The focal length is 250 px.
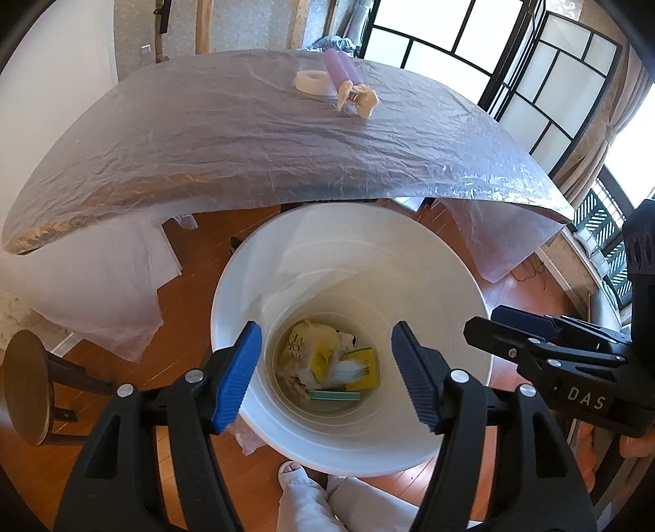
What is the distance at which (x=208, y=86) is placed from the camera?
0.20m

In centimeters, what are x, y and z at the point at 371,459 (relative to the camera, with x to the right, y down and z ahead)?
(3.9, 16.4, 16.4)

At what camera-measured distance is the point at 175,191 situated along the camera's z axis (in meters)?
0.12

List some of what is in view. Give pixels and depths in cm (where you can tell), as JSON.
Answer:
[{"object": "white bucket", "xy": [459, 262]}, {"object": "plastic-covered table", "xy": [229, 135], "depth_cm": 14.9}, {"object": "trash", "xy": [328, 362], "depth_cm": 36.9}, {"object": "tape ring", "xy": [313, 81]}, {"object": "purple roll", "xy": [342, 68], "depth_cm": 17.9}, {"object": "crumpled cream scrap", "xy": [360, 98], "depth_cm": 18.1}]

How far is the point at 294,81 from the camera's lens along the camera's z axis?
0.23 m

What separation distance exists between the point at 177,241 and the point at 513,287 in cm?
196.2

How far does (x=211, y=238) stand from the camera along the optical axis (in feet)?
3.69

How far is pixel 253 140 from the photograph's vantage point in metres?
0.15

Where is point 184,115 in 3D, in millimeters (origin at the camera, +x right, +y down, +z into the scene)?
(-119, -129, 161)

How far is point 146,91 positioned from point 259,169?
0.849ft

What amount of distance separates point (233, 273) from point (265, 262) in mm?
47

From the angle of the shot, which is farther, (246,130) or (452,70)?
(452,70)

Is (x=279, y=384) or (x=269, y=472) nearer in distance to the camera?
(x=279, y=384)

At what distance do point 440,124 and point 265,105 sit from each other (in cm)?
19.7

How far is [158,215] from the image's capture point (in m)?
0.11

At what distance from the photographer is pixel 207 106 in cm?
17.2

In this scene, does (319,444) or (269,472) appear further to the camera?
(269,472)

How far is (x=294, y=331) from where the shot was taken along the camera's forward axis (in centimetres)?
38.2
